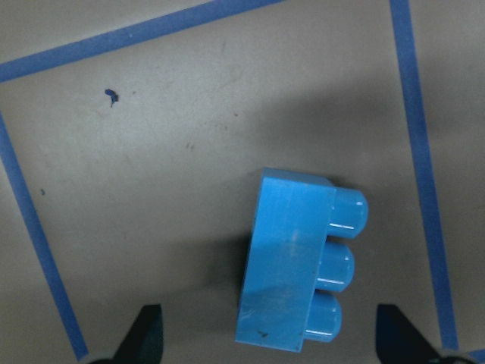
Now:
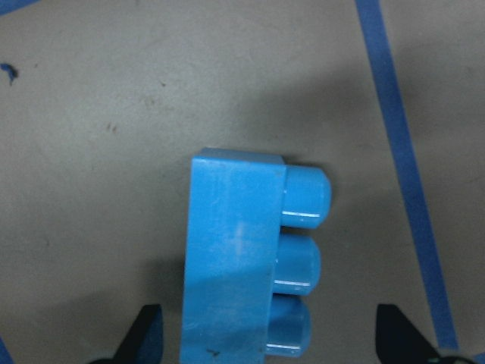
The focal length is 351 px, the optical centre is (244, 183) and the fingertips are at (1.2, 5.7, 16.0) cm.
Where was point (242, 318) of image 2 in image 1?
[289, 307]
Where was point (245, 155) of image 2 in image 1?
[301, 176]
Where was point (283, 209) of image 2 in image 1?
[330, 222]
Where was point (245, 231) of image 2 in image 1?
[299, 238]
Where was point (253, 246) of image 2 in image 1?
[304, 249]
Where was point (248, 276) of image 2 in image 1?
[297, 274]
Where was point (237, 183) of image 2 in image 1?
[297, 200]
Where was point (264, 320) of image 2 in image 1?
[306, 309]
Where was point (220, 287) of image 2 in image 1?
[274, 281]
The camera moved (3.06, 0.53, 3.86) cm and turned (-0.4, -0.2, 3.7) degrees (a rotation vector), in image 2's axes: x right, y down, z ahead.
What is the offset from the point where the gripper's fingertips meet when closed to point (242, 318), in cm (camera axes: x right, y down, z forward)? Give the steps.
In image 1: (289, 307)
Lens distortion: small
With the camera's turn undone = (289, 307) rotated by (0.4, 0.2, -3.7) degrees = (298, 301)
Parallax in x = 298 - 242 = 56 px
Pixels from centre = 298 - 244 = 54 px
Depth = (focal length · move right - pixels from centre · move ahead) / parallax = (351 · 3.06 - 54 · 3.86) / 56 = (1074.06 - 208.44) / 56 = 865.62 / 56 = 15.5 cm
Right of the camera = (x - centre x) · depth / focal length = (242 - 244) · 15.5 / 351 = -0.1 cm
Down from the camera = (y - centre y) · depth / focal length = (318 - 183) · 15.5 / 351 = 6.0 cm
Offset = (right, down, depth) - fingertips = (-0.1, 6.0, 15.5) - (1.2, 5.7, 16.0) = (-1.3, 0.3, -0.5) cm
Would closing now pinch that exact spot? yes
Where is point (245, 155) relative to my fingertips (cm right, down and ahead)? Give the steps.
In image 1: (301, 176)
Lens distortion: small
With the camera's turn undone = (301, 176) rotated by (0.4, 0.2, -3.7) degrees = (302, 170)
Parallax in x = 302 - 245 = 57 px
Pixels from centre = 302 - 244 = 58 px
Depth = (focal length · move right - pixels from centre · move ahead) / parallax = (351 · 3.06 - 58 · 3.86) / 57 = (1074.06 - 223.88) / 57 = 850.18 / 57 = 14.9 cm
Right of the camera = (x - centre x) · depth / focal length = (245 - 244) · 14.9 / 351 = 0.0 cm
Down from the camera = (y - centre y) · depth / focal length = (155 - 183) · 14.9 / 351 = -1.2 cm
Offset = (right, down, depth) - fingertips = (0.0, -1.2, 14.9) - (1.2, 5.7, 16.0) = (-1.2, -6.9, -1.1) cm
Would closing now pinch that exact spot? no
